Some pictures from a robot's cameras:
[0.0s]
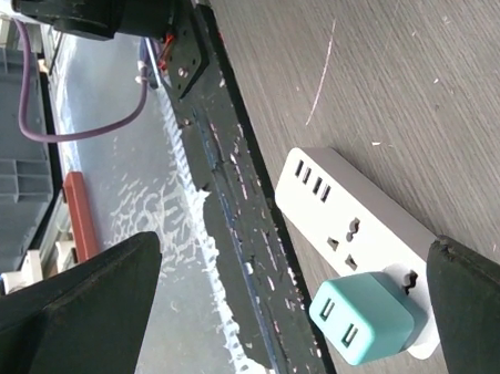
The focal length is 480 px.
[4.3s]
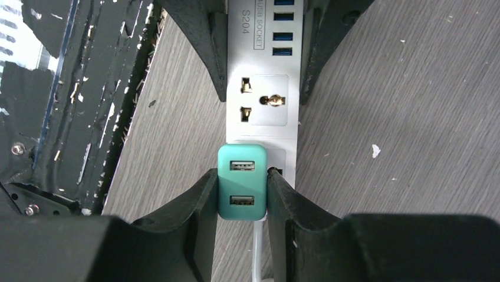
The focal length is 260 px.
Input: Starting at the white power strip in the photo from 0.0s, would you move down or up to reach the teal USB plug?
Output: Down
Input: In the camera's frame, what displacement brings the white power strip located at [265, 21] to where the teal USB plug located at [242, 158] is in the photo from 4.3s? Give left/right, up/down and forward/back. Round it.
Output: Left: 1 cm, down: 9 cm, back: 3 cm
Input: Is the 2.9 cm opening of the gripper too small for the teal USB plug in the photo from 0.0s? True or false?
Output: True
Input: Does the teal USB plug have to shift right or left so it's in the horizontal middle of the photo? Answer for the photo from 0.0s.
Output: Left
